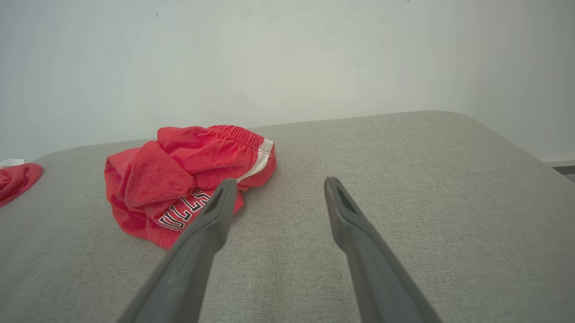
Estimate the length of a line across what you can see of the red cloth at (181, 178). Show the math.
Real size ≈ 18.9 cm
Edge pixels: (113, 216), (260, 136)
Apparent size = sqrt((260 - 113)^2 + (216 - 136)^2) = 167 px
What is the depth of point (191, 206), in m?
0.204
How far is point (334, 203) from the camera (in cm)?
9.3
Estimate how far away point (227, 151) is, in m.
0.218
